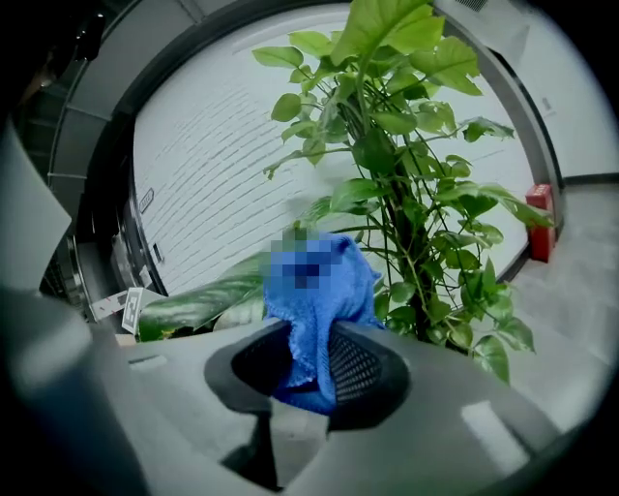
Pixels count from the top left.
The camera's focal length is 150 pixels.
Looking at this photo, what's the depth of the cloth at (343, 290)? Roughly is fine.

Roughly 10cm.

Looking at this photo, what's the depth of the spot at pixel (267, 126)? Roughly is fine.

Roughly 63cm.

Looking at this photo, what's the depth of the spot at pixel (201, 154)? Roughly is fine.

Roughly 69cm.

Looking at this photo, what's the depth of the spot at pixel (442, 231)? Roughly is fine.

Roughly 24cm.

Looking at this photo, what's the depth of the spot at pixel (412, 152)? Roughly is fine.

Roughly 28cm.

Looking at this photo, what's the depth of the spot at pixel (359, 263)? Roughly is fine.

Roughly 11cm.

